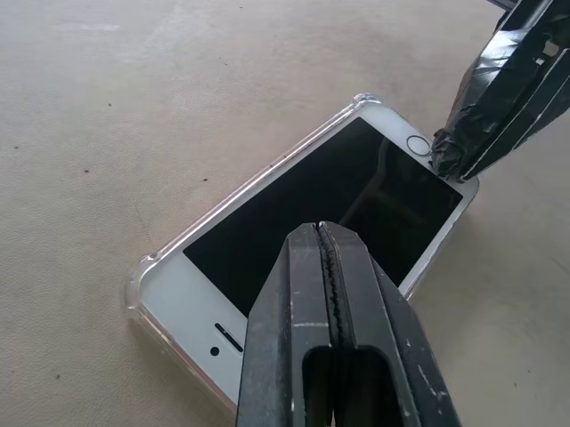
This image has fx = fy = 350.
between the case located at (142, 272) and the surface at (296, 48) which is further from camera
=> the surface at (296, 48)
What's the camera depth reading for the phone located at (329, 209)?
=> 12.3 cm
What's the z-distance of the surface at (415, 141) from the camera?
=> 14.4 cm
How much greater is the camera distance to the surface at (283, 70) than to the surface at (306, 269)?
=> 9.6 cm
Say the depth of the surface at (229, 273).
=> 10.4 cm
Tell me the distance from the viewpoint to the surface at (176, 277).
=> 10.0 cm
